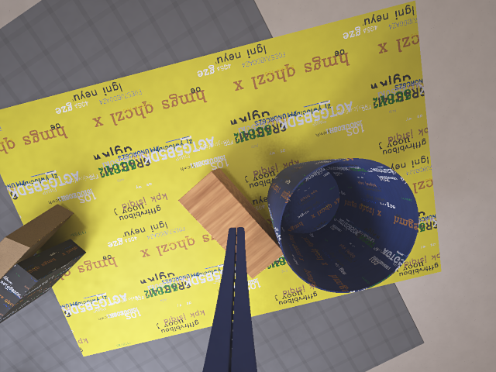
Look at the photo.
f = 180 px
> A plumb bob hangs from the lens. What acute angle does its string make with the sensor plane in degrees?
82
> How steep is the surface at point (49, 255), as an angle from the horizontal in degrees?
90
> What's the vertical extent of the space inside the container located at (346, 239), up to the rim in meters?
0.12
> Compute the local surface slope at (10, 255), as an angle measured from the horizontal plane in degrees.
18
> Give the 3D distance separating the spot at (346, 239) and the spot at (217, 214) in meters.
0.17
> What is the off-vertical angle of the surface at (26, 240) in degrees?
1
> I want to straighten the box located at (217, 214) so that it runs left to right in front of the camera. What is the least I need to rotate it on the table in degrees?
49
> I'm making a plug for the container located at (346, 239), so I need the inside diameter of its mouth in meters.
0.12
